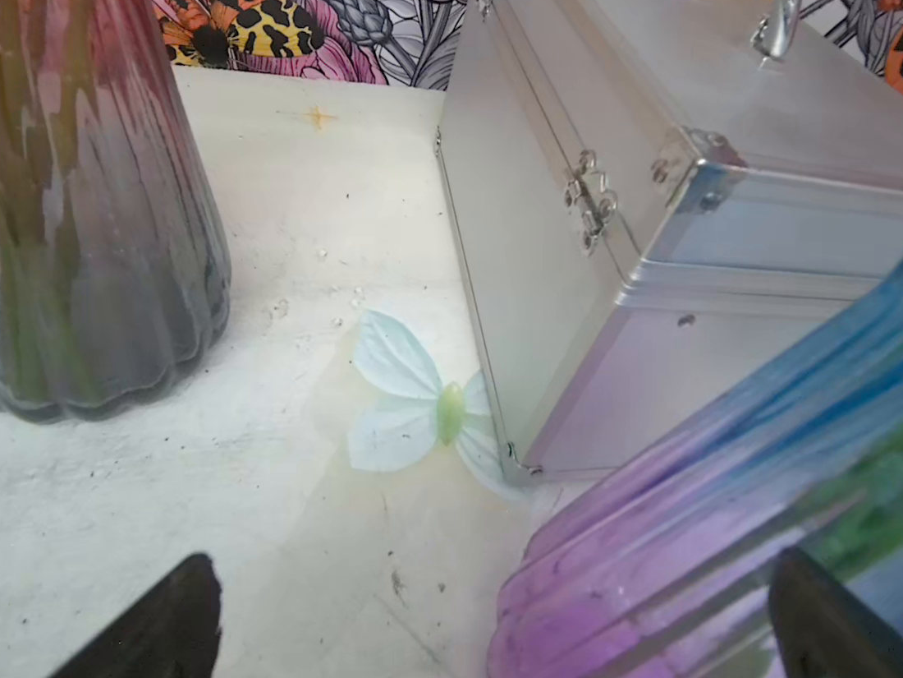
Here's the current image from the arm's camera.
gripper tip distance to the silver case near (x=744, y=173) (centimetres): 11
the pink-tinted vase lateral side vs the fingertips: left
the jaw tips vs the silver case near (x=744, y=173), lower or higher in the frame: lower
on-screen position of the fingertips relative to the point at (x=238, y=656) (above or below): above
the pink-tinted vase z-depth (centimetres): 16
